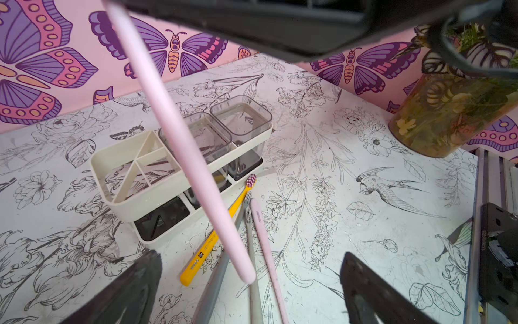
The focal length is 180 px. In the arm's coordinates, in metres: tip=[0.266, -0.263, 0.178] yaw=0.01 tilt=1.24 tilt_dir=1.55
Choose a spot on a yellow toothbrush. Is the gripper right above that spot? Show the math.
Yellow toothbrush: at (189, 272)
Where the gripper would land: (236, 309)
Gap right in the image ≈ -0.061 m
Gap up in the image ≈ 0.032 m
Image right, in the arm's axes = (cos(yaw), sin(yaw)) = (cos(0.01), sin(0.01)) = (1.000, 0.010)
Image up, in the arm's axes = (-sin(yaw), cos(yaw)) = (-0.010, 1.000)
Move = gap right × image right + gap up × image up = -0.061 × (1.000, 0.010) + 0.032 × (-0.010, 1.000) = (-0.061, 0.031) m
New position = tip + move = (0.266, -0.263) + (-0.061, 0.031) = (0.205, -0.232) m
Distance to move = √((-0.061)² + 0.031²) = 0.068 m
Lined up (within 0.02 m)? 0.068 ≥ 0.02, so no
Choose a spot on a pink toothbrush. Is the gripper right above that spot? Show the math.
Pink toothbrush: at (254, 205)
Where the gripper would land: (236, 309)
Gap right in the image ≈ 0.022 m
Gap up in the image ≈ 0.126 m
Image right, in the arm's axes = (cos(yaw), sin(yaw)) = (cos(0.01), sin(0.01)) = (1.000, 0.010)
Image up, in the arm's axes = (-sin(yaw), cos(yaw)) = (-0.010, 1.000)
Move = gap right × image right + gap up × image up = 0.022 × (1.000, 0.010) + 0.126 × (-0.010, 1.000) = (0.021, 0.126) m
New position = tip + move = (0.266, -0.263) + (0.021, 0.126) = (0.287, -0.137) m
Distance to move = √(0.021² + 0.126²) = 0.128 m
Lined up (within 0.02 m)? 0.128 ≥ 0.02, so no
